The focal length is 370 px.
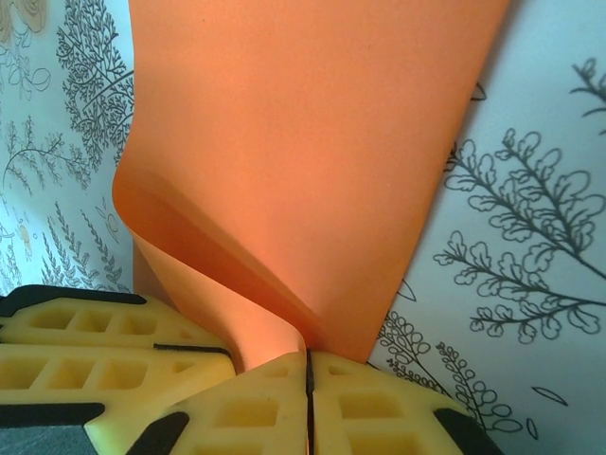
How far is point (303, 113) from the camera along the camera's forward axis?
7.4cm

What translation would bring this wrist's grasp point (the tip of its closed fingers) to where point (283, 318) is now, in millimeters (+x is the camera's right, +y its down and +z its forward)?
(-7, -12, 0)

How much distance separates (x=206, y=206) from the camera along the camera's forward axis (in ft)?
0.327

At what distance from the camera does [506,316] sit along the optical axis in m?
0.061

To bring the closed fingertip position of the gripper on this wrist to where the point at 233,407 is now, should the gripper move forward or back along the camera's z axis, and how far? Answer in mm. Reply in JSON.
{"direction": "back", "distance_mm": 24}

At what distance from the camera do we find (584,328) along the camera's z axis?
0.179 feet

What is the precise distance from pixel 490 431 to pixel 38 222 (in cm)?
22.9

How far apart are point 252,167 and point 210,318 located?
5.2 cm

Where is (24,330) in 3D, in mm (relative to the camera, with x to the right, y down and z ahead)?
(-77, 28, 100)

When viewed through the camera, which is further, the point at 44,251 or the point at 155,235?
the point at 44,251

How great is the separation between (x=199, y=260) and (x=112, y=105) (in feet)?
0.200

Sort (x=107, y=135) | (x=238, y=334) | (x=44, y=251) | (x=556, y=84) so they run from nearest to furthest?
(x=556, y=84) → (x=238, y=334) → (x=107, y=135) → (x=44, y=251)

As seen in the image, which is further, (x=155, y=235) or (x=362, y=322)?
(x=155, y=235)

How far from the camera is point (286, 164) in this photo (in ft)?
0.263

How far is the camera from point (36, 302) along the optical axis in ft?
0.366

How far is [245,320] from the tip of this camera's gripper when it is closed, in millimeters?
22

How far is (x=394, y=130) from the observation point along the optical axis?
0.208 feet

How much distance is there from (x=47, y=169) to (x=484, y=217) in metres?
0.190

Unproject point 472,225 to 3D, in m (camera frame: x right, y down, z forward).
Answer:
(0.027, 0.000, 0.061)

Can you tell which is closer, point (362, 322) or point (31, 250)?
point (362, 322)

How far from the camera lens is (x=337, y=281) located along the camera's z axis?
8.0cm

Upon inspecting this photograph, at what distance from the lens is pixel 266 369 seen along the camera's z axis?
0.259 feet

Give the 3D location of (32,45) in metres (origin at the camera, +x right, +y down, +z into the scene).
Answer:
(-0.110, -0.073, 0.147)

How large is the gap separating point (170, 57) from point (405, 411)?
0.314 ft

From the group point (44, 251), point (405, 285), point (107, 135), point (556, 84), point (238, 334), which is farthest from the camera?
point (44, 251)

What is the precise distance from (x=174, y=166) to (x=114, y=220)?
5.6cm

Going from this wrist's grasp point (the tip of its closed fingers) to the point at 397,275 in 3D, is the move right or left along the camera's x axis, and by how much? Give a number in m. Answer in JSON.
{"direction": "right", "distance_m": 0.017}
